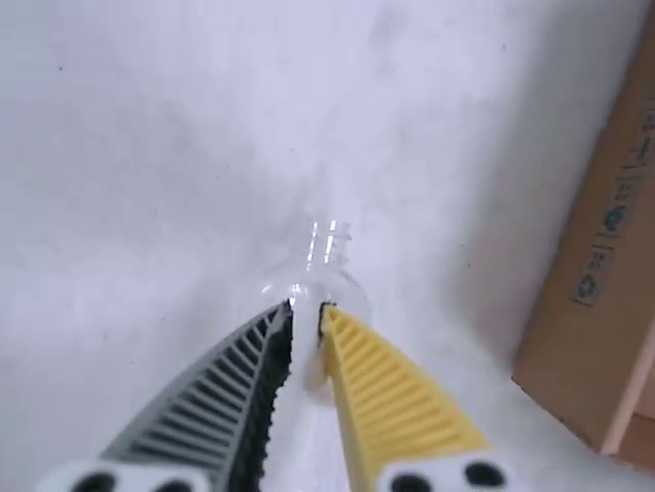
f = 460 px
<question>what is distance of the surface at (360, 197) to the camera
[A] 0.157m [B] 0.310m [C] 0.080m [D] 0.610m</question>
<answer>[A] 0.157m</answer>
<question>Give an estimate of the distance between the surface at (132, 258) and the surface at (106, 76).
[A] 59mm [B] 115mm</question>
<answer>[A] 59mm</answer>
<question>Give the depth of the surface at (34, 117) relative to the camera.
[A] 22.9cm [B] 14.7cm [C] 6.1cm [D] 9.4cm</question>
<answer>[B] 14.7cm</answer>
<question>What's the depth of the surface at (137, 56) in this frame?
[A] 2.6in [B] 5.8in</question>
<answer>[B] 5.8in</answer>
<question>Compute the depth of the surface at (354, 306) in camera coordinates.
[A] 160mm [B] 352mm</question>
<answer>[A] 160mm</answer>
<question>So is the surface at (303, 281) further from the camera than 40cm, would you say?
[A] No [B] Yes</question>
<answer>[A] No</answer>
